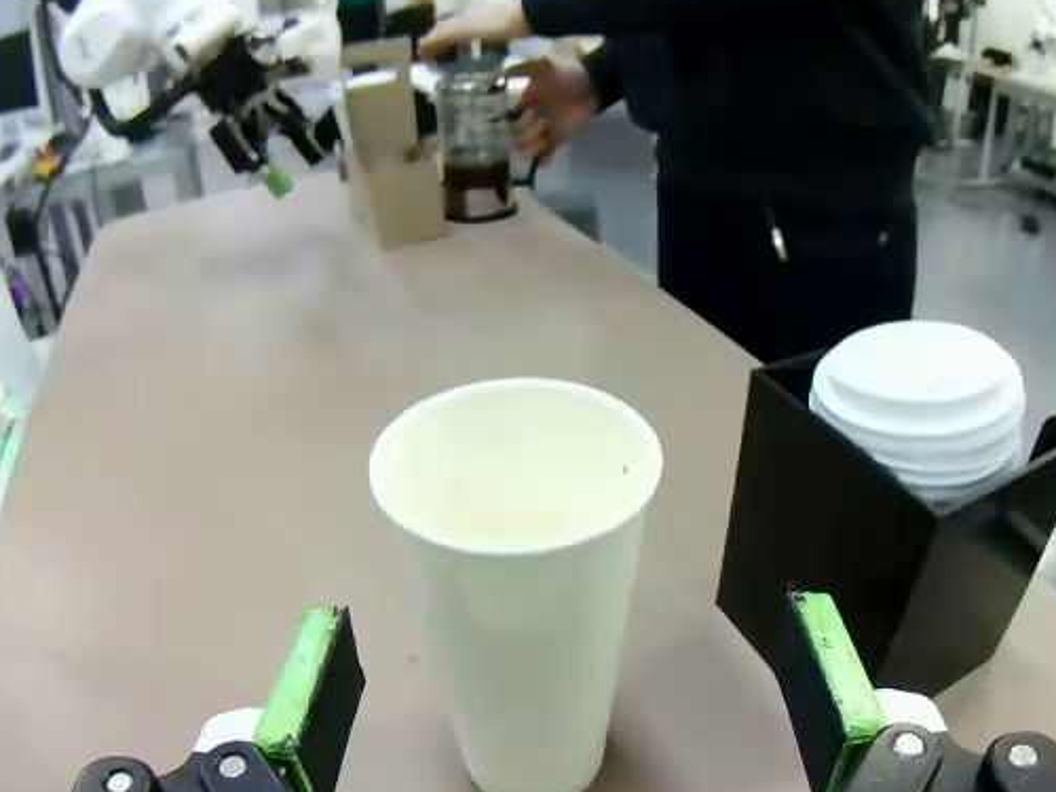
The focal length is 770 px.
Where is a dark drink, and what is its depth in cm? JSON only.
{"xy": [478, 184], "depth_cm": 90.2}
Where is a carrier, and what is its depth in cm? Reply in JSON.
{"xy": [391, 159], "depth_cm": 89.5}
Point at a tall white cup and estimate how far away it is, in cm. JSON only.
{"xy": [516, 579], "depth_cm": 20.4}
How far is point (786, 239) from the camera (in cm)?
71.3
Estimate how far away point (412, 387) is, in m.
0.587
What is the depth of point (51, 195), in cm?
194.9
